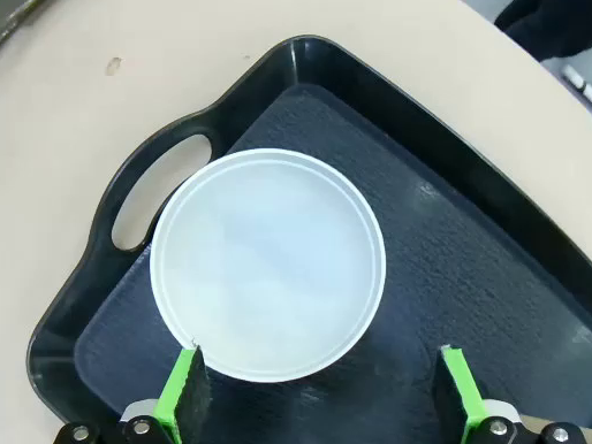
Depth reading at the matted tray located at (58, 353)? Approximately 8.4 in
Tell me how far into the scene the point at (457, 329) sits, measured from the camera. Approximately 9.8 in
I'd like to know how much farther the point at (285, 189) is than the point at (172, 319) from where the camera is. Approximately 1.1 in
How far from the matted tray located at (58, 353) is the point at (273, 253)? Approximately 5.7 in
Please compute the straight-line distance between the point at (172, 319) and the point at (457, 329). Approximately 6.9 in
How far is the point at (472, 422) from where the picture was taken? Approximately 3.6 in
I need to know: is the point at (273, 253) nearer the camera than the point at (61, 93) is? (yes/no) Yes
